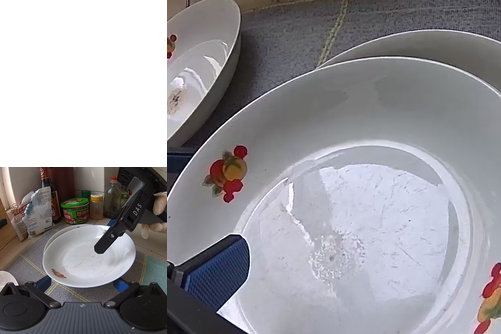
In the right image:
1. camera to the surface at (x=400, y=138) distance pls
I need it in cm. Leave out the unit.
16.4
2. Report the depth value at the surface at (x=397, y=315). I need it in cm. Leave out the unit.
14.0
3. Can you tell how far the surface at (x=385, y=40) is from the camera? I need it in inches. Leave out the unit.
8.0
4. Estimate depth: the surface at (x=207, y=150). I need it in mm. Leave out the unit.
193
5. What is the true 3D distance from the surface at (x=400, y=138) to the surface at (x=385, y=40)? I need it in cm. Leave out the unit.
6.7
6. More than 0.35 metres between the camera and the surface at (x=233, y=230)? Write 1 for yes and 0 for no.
0
